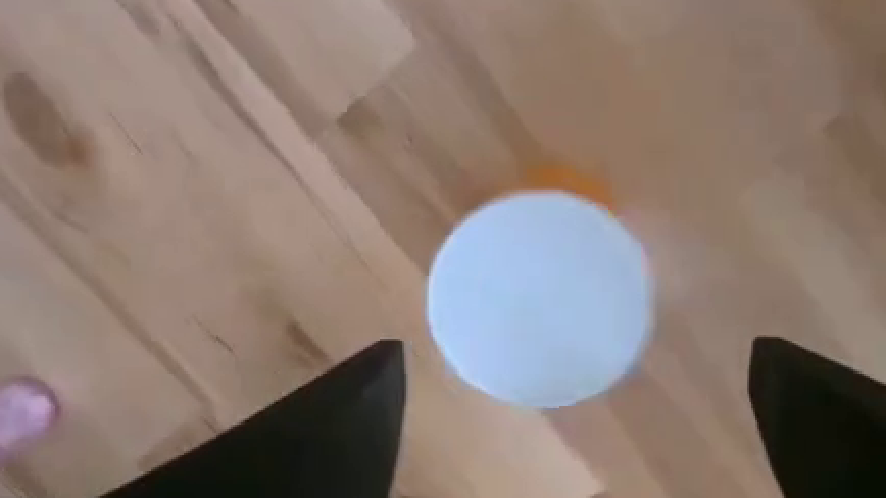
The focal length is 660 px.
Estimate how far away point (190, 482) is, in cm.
6.1
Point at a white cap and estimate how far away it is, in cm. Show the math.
Location: (539, 274)
Edge pixels: (427, 300), (652, 300)
Apparent size = 652 - 427 = 225 px
Physical size ≈ 4.2 cm
Distance from the camera = focal length · physical size / apparent size = 660 · 4.2 / 225 = 12.3 cm
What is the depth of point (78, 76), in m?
0.199
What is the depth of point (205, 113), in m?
0.198
